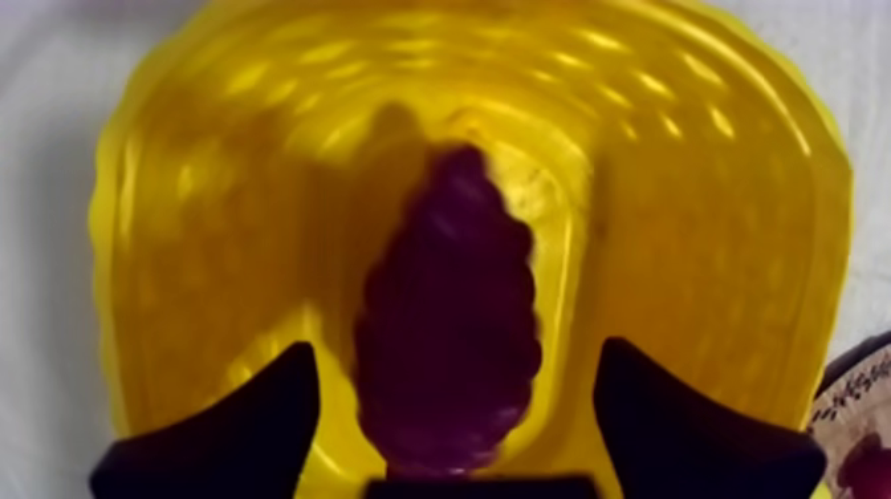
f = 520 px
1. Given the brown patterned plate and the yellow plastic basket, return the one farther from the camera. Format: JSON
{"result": "brown patterned plate"}
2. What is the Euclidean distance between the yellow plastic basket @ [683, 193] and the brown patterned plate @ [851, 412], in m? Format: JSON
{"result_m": 0.239}
